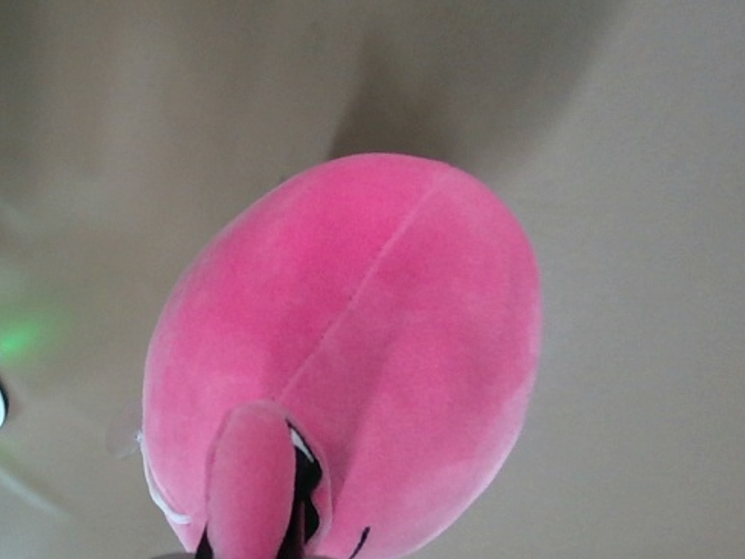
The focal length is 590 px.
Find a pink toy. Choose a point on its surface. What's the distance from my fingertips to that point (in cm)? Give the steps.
Where the fingertips would meet: at (256, 558), depth: about 16.4 cm
Pink toy: at (361, 313), depth: about 16.9 cm
Ahead = object depth - fingertip depth = 16.9 - 16.4 = 0.5 cm
Right of the fingertips: about 3.0 cm
Down from the fingertips: about -6.9 cm
Distance = sqrt(ahead^2 + right^2 + down^2) = sqrt(0.5^2 + 3.0^2 + (-6.9)^2) = 7.5 cm
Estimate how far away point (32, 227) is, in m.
0.697
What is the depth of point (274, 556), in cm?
12.9
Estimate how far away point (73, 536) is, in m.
0.977
